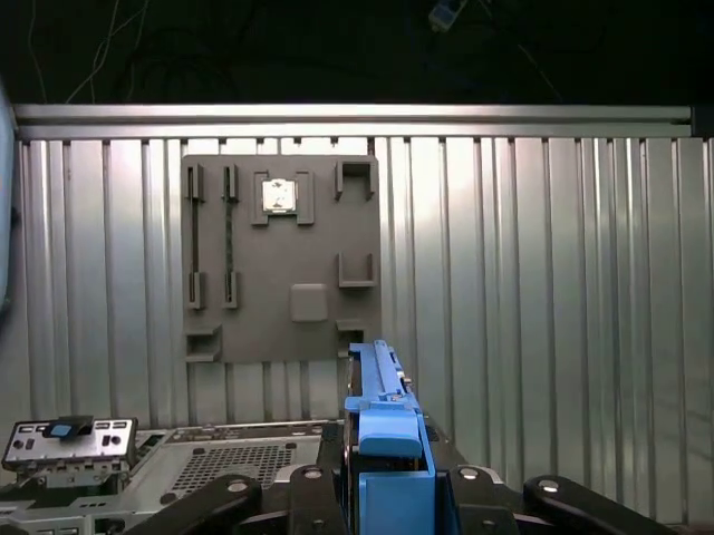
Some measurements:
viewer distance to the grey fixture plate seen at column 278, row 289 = 46.4 cm
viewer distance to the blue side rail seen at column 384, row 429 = 12.3 cm
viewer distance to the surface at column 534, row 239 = 50.0 cm
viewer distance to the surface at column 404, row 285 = 48.6 cm
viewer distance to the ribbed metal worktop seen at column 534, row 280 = 49.9 cm
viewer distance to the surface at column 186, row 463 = 36.7 cm
